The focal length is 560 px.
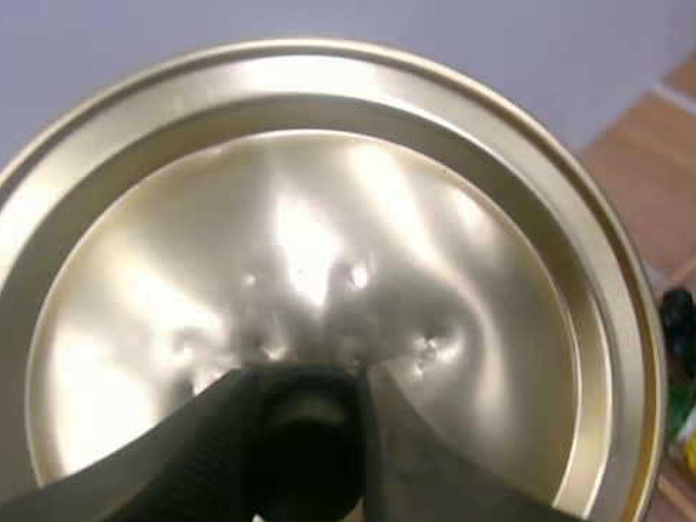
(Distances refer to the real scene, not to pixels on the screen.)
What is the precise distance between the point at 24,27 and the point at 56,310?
126mm

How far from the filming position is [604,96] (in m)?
0.49

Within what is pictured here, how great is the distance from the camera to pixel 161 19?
0.774 ft

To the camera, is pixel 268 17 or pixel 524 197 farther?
pixel 268 17

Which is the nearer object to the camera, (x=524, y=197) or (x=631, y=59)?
(x=524, y=197)

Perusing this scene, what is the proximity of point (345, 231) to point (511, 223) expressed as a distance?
0.04 meters

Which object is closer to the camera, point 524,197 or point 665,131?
point 524,197

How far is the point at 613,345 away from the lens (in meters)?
0.13

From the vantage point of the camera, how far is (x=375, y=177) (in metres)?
0.14

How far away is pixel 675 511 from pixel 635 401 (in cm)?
32.0

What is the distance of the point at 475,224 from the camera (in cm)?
13.6

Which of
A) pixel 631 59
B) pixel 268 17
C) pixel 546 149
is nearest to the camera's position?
pixel 546 149

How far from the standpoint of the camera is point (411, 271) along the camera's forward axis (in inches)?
5.50

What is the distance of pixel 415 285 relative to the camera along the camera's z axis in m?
0.14

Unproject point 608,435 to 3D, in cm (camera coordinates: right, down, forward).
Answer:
(6.5, 4.3, 13.3)

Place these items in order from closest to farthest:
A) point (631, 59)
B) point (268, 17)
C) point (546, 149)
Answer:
point (546, 149), point (268, 17), point (631, 59)

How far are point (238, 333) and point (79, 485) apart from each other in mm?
71

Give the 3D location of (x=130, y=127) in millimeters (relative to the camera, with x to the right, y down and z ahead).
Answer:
(-53, -32, 137)

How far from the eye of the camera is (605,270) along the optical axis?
0.13 metres

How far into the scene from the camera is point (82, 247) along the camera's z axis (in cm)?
14.5

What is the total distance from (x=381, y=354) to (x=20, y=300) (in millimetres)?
91

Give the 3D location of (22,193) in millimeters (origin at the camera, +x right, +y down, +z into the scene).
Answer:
(-78, -16, 136)

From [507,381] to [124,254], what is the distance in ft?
0.34
